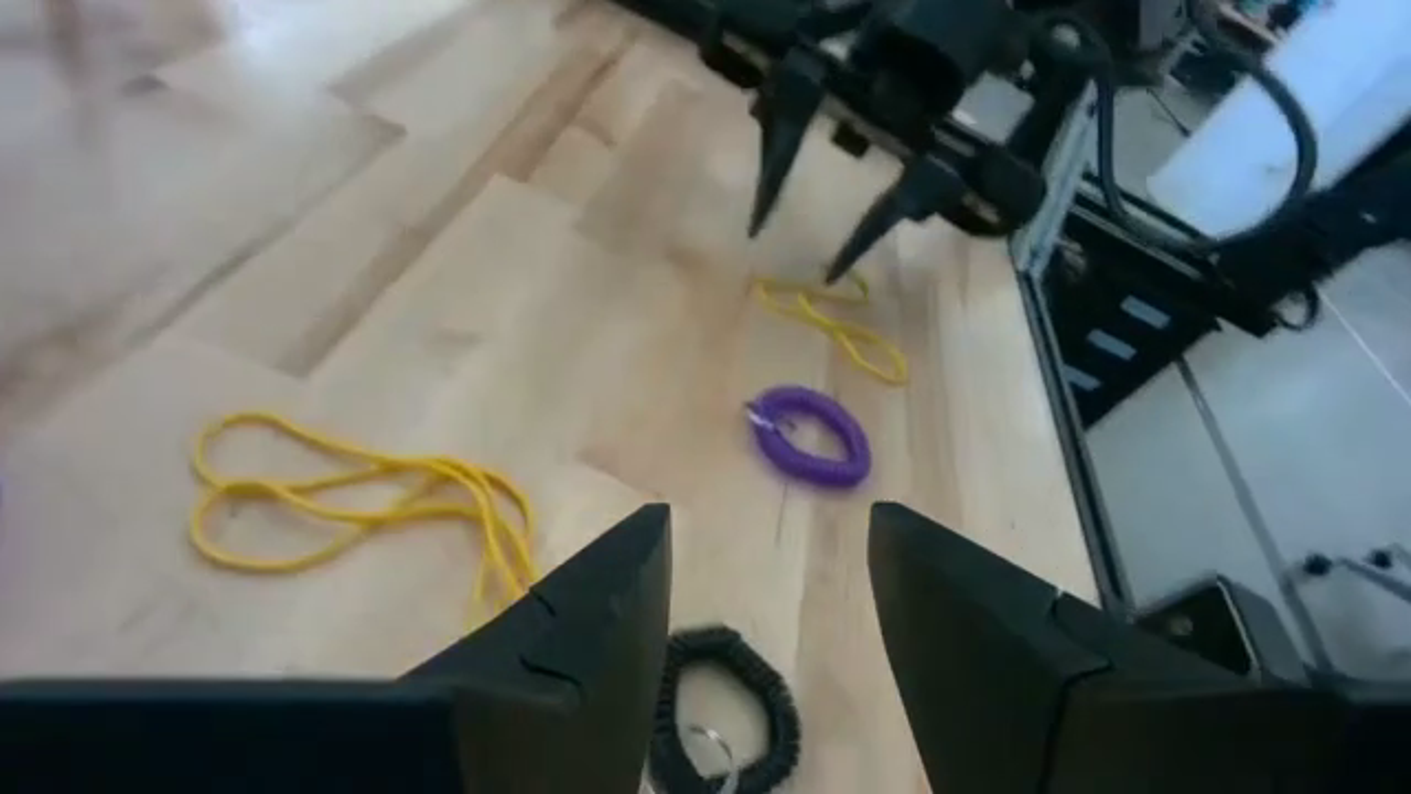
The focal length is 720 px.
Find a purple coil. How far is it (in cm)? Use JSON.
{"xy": [790, 400], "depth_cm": 30.4}
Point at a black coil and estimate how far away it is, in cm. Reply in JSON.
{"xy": [713, 647], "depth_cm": 21.1}
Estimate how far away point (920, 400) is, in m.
0.35
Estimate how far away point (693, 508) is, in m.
0.25
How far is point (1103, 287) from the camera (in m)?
0.62
